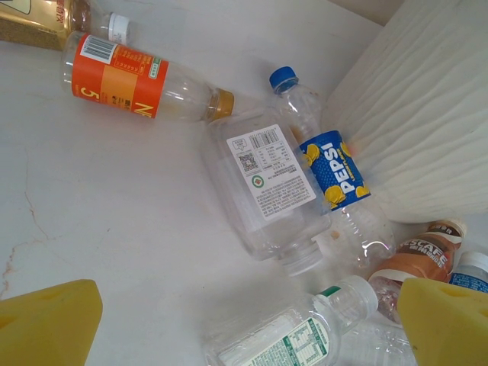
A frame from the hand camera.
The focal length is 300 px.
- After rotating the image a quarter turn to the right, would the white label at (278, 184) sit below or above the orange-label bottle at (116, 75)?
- below
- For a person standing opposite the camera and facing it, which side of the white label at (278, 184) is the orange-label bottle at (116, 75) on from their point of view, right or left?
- right
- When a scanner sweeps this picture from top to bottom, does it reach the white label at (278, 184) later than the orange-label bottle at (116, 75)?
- yes
